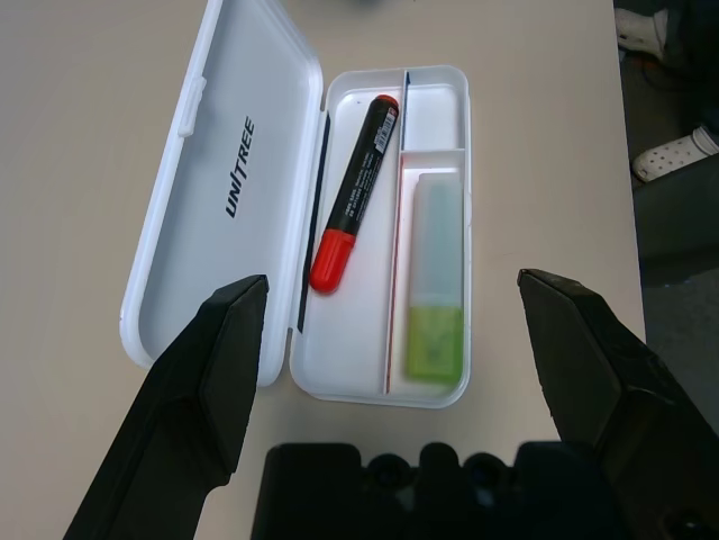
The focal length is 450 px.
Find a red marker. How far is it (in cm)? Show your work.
Position in the image: (363, 169)
Opposite edges: (339, 189), (368, 198)
Apparent size = √((368 - 339)² + (198 - 189)²) = 30 px
Actual size ≈ 1.7 cm
Distance = focal length · actual size / apparent size = 450 · 1.7 / 30 = 25.5 cm
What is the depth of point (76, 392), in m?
0.24
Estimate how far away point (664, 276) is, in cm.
40.2
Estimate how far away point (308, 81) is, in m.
0.27
